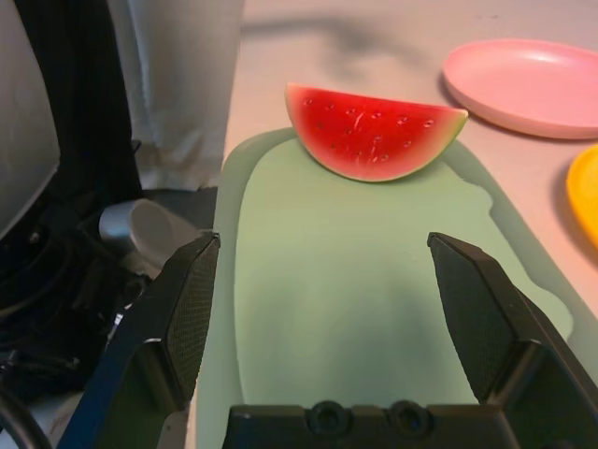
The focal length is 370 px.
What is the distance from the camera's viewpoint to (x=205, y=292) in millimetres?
109

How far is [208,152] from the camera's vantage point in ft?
3.728

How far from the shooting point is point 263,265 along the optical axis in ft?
0.787

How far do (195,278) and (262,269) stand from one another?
0.453 feet

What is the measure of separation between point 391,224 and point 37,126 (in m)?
0.274

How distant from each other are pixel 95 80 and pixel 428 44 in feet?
1.997

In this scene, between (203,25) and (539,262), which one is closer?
(539,262)

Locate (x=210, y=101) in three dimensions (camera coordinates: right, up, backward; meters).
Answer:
(-0.235, 0.344, -1.030)

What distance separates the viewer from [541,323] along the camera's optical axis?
0.273 feet

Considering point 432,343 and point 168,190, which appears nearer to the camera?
point 432,343

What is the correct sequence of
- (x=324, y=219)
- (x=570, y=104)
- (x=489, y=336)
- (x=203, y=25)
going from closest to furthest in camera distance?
(x=489, y=336) → (x=324, y=219) → (x=570, y=104) → (x=203, y=25)

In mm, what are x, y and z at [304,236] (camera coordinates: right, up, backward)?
(7, -9, -254)

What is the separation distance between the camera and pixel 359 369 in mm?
189

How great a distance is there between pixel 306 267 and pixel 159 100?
937 mm

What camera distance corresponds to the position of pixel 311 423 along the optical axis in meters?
0.062

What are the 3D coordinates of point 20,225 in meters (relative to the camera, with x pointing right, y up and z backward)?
(-0.233, -0.002, -0.308)

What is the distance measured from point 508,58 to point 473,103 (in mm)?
129

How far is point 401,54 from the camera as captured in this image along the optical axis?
450 mm

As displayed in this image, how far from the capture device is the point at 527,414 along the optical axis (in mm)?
81

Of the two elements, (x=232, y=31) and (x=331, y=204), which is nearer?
(x=331, y=204)

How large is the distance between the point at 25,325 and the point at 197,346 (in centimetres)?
29.2

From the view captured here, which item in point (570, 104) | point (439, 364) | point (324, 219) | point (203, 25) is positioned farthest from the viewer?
point (203, 25)

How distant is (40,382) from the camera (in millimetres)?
311
